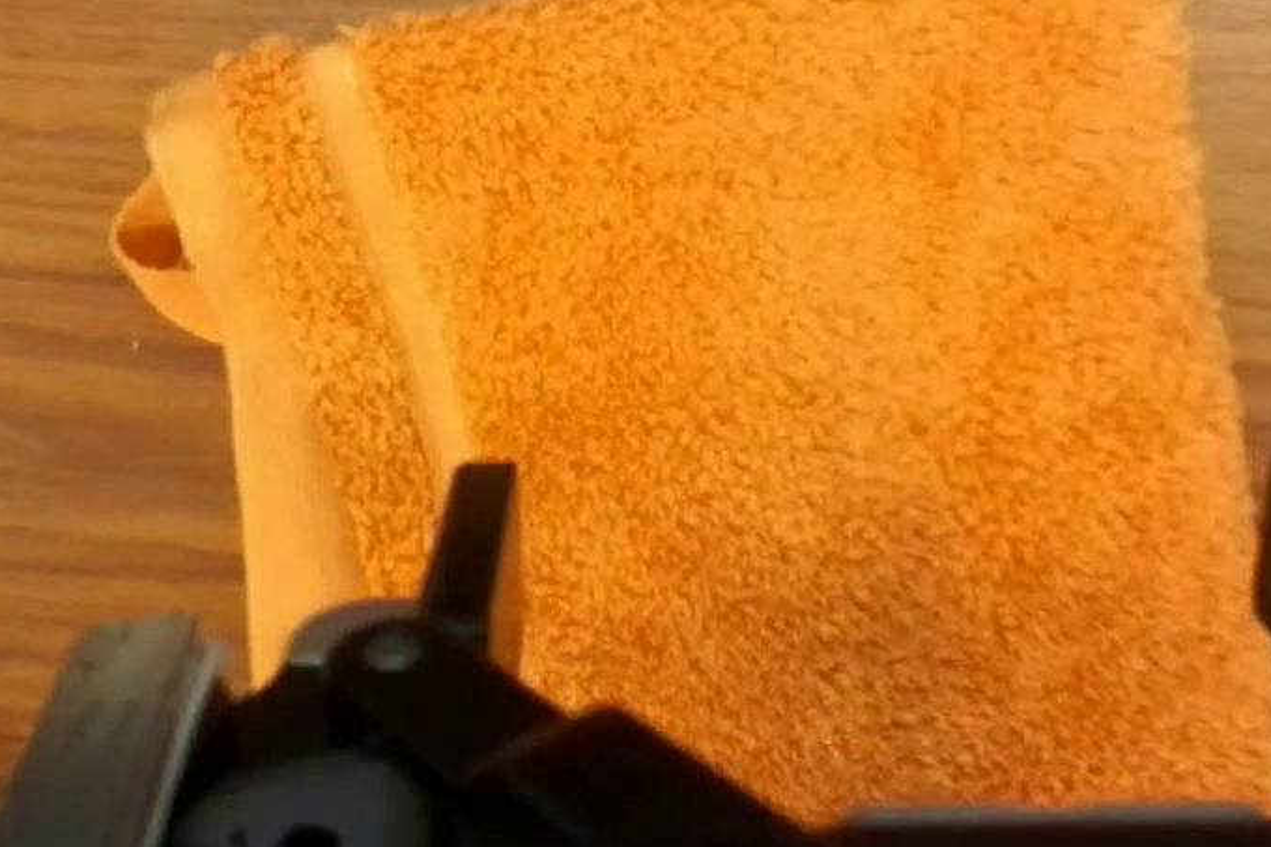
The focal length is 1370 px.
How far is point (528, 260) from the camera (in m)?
0.26
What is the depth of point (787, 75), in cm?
25.3
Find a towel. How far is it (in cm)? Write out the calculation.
Position in the image: (722, 240)
Edges: (239, 484), (1229, 358)
Apparent size = sqrt((1229 - 239)^2 + (484 - 358)^2) = 998 px
True size: about 18.5 cm
Depth = focal length * true size / apparent size = 1370 * 18.5 / 998 = 25.4 cm
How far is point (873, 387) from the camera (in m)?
0.26
